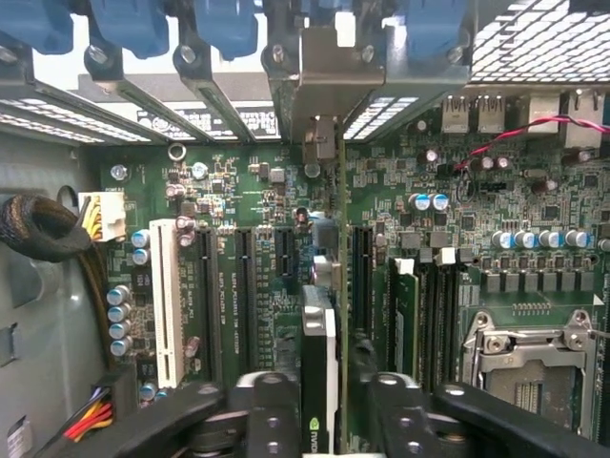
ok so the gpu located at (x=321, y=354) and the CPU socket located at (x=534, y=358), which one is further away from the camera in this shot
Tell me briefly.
The CPU socket is further away.
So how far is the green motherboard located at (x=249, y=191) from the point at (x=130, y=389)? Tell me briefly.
Somewhere around 12.0 cm.
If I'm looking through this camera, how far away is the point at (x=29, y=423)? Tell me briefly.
It's 15.1 cm away.
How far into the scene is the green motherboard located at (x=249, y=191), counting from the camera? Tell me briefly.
Estimated at 19.6 cm.
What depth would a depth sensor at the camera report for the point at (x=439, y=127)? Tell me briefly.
18.6 cm from the camera.
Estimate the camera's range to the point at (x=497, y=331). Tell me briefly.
20.3 cm or so.
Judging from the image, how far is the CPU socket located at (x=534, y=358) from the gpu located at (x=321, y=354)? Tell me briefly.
~14.1 cm
